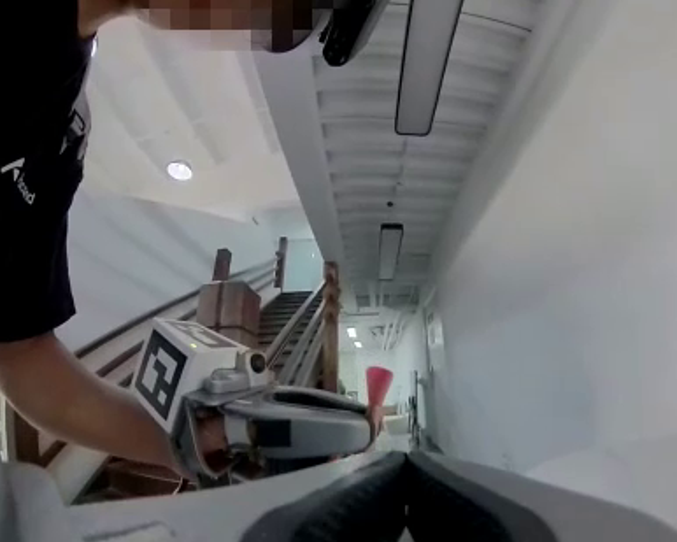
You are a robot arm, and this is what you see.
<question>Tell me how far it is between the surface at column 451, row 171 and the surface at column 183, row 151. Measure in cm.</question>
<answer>I'd say 439 centimetres.</answer>
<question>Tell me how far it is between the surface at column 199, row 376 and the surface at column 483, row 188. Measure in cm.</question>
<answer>I'd say 203 centimetres.</answer>
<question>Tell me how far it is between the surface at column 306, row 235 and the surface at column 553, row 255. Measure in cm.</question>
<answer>I'd say 566 centimetres.</answer>
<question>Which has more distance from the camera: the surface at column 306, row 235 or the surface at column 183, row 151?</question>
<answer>The surface at column 306, row 235 is more distant.</answer>
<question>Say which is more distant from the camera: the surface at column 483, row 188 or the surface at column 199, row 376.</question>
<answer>My answer is the surface at column 483, row 188.</answer>
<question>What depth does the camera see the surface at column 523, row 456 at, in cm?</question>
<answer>99 centimetres or so.</answer>
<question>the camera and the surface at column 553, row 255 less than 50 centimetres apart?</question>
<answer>no</answer>
